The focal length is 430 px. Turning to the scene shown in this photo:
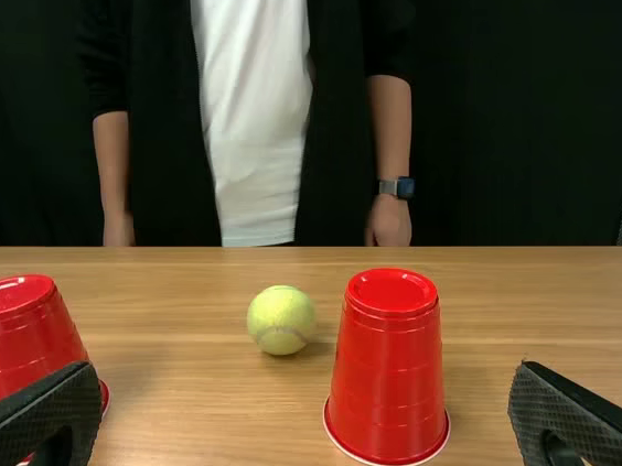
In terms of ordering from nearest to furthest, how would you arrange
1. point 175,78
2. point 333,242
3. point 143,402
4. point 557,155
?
point 143,402
point 175,78
point 333,242
point 557,155

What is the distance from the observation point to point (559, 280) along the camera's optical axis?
52.5cm

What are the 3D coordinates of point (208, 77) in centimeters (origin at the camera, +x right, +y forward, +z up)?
(-14.7, 61.2, 22.5)

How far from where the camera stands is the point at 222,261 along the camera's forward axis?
23.90 inches

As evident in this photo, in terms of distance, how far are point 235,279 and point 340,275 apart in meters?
0.136

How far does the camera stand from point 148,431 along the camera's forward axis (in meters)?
0.330

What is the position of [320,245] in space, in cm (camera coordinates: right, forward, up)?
(1.5, 70.1, -2.0)

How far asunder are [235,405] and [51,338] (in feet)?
0.491

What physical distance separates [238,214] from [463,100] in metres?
0.464

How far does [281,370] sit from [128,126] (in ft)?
1.550

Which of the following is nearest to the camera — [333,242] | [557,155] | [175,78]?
[175,78]

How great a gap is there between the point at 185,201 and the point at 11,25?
454 millimetres

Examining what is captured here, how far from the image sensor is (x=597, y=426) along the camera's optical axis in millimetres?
67

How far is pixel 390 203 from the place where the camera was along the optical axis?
2.244 feet

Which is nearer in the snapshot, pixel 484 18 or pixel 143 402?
pixel 143 402

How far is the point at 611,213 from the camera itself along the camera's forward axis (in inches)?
33.87

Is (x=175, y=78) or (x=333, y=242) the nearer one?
(x=175, y=78)

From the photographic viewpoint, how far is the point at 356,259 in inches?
23.62

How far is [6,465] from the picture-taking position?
0.219 ft

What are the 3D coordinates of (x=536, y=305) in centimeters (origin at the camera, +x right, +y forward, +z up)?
(25.0, 47.7, -8.1)

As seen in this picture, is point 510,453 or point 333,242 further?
point 333,242

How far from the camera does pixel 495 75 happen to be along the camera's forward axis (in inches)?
30.55

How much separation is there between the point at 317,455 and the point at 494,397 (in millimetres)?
155
